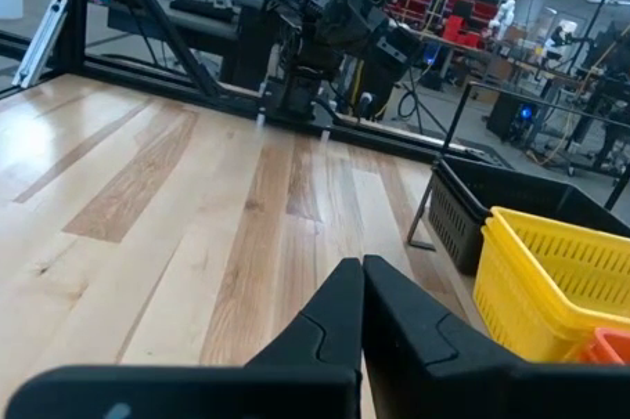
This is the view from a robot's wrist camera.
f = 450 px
how far away is the orange basket at <625, 349> from the camera in this shot
Roughly is fine.
Roughly 0.22 metres.
Relative to my gripper, is the orange basket at <625, 349> on the left or the right?
Should be right.
how far ahead along the gripper direction is the yellow basket at <573, 280>
Roughly is fine.
The yellow basket at <573, 280>: 0.20 metres.
